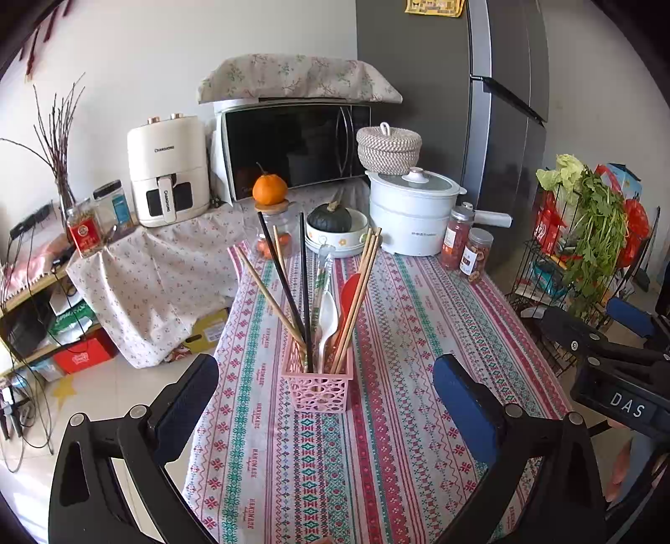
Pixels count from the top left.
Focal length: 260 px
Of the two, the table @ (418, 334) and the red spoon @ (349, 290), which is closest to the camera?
the red spoon
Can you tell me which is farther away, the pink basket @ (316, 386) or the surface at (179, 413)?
the pink basket @ (316, 386)
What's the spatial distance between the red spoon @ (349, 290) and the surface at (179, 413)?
22 cm
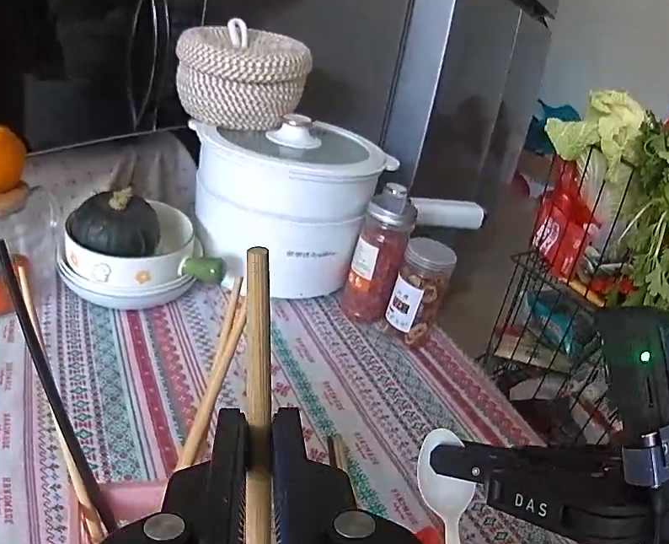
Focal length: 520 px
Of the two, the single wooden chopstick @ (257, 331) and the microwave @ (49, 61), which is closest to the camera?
the single wooden chopstick
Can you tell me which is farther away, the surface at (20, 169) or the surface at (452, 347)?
the surface at (452, 347)
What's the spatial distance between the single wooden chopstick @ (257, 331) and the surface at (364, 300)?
49 cm
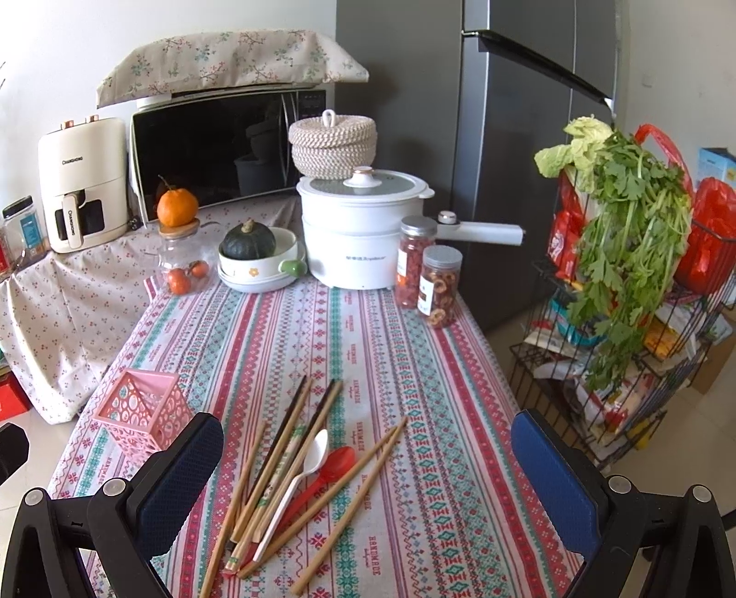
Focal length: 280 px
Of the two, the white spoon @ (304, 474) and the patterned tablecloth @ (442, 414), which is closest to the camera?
the white spoon
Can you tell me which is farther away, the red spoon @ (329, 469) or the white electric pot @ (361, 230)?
the white electric pot
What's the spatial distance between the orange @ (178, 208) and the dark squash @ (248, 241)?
15 cm
